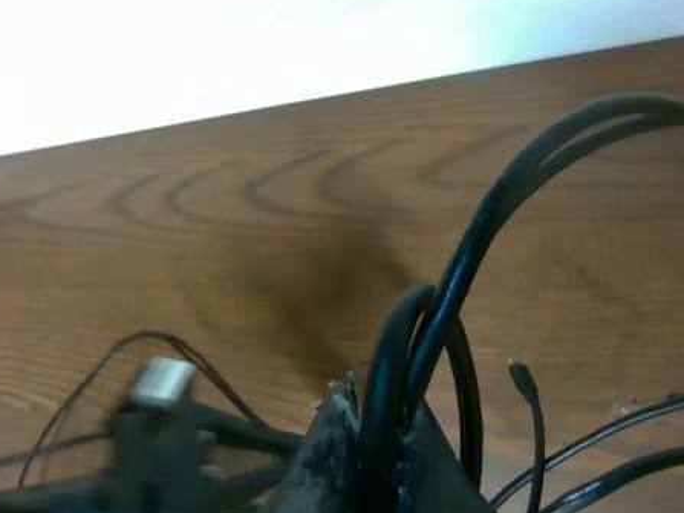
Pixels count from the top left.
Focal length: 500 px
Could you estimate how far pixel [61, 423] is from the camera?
22.2 in
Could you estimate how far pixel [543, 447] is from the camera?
14.2 in
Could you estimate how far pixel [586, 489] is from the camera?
13.4 in
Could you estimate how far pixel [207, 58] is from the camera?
19.6 in
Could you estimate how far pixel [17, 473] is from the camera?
22.4 in
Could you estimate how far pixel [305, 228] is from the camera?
19.8 in
